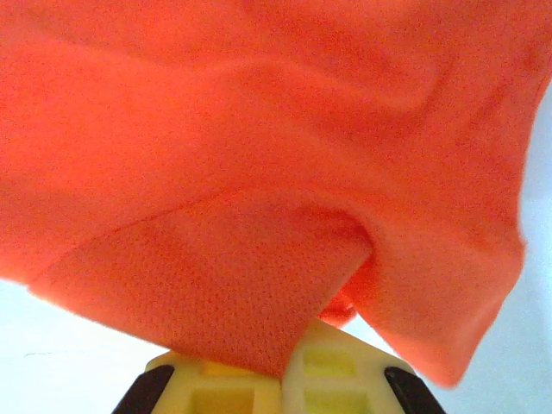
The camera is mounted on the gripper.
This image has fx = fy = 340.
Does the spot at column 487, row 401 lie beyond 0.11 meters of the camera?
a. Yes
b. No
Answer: a
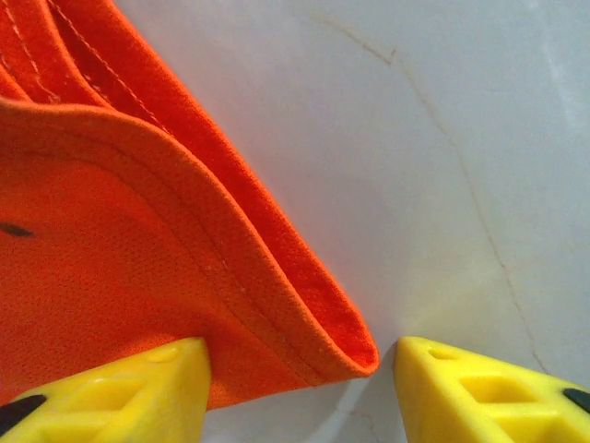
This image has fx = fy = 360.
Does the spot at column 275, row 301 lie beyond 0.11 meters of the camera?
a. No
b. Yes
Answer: a
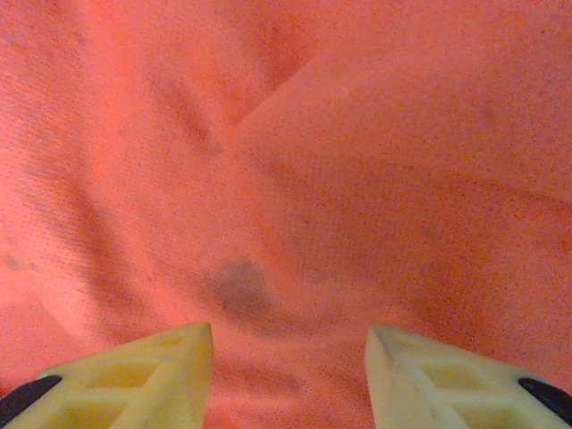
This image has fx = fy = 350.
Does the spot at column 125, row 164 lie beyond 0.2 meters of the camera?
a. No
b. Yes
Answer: a
